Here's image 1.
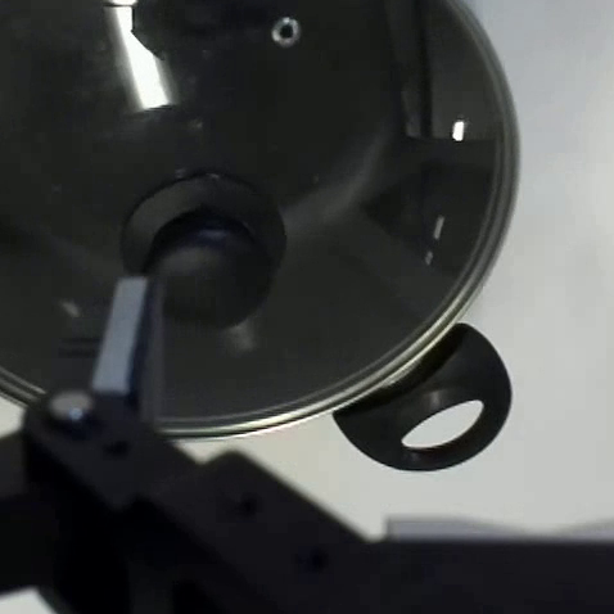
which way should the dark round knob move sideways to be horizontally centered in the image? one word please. right
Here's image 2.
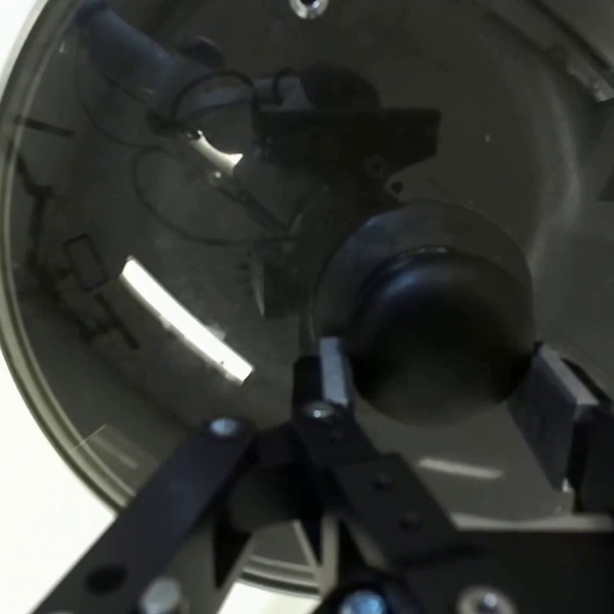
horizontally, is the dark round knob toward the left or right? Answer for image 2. right
